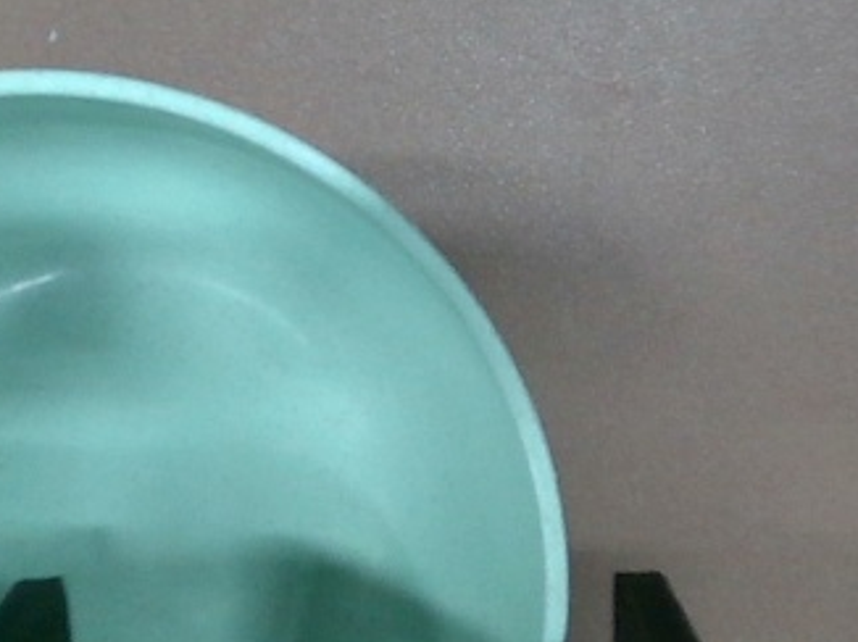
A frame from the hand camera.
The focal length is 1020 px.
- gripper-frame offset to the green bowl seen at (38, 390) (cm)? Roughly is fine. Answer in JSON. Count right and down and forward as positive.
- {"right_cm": -5, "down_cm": -3, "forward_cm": 1}
